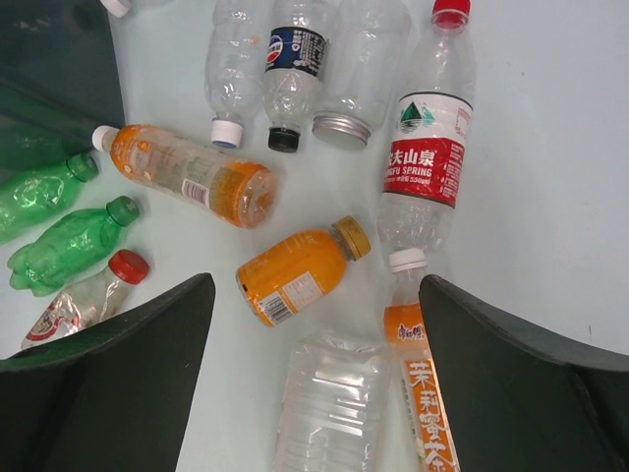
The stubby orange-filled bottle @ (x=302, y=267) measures 5.8 cm across.
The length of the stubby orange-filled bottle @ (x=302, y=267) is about 11.6 cm.
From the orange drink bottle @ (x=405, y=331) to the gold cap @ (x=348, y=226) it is 10.3 cm.
